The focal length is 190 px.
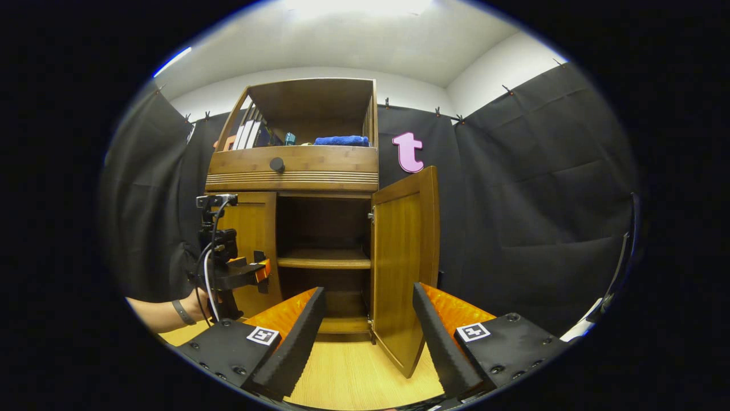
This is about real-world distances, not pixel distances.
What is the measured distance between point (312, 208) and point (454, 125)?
1213mm

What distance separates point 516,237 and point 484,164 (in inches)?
20.91

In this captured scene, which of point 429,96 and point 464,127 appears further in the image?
point 429,96

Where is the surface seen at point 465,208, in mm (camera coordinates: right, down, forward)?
(609, -9, 1009)

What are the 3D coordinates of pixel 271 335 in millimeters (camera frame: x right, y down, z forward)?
(-47, 71, 61)

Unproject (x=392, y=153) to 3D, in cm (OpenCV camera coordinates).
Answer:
(14.7, -35.9, 97.9)

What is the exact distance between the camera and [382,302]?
0.441m

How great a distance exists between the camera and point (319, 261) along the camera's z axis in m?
0.518

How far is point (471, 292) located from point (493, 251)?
306mm

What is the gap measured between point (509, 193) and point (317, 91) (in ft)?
3.623

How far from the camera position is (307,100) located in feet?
2.220

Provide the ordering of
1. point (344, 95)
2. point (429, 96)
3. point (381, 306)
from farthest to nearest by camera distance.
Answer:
point (429, 96) → point (344, 95) → point (381, 306)

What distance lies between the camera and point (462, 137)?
3.516 ft

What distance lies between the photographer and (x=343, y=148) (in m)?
0.496

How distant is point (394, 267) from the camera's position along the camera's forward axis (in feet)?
1.229

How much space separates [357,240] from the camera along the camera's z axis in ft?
2.714

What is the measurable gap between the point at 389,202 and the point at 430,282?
23.0 cm

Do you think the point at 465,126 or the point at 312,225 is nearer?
the point at 312,225

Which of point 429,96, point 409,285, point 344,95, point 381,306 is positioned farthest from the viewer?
point 429,96

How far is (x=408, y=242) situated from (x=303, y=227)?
1.934ft

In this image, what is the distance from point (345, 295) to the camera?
0.806m

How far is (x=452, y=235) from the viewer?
0.985m

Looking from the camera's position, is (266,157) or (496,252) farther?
(496,252)
